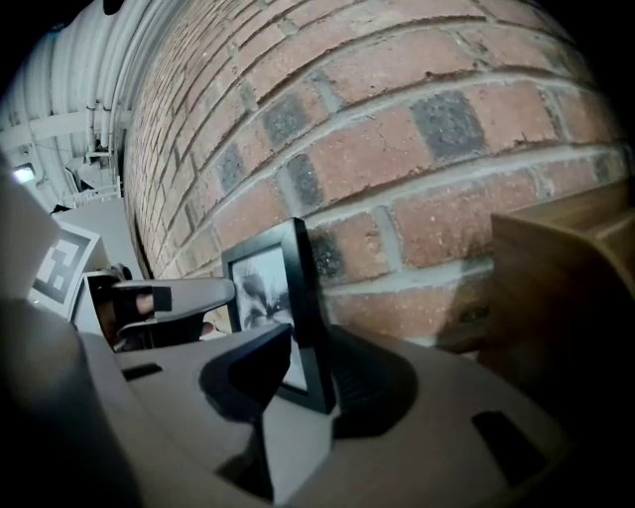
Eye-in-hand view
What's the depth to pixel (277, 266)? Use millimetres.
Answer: 117 mm.
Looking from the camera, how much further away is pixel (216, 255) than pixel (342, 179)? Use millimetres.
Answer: 94 mm.
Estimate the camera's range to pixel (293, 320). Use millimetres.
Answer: 111 mm.
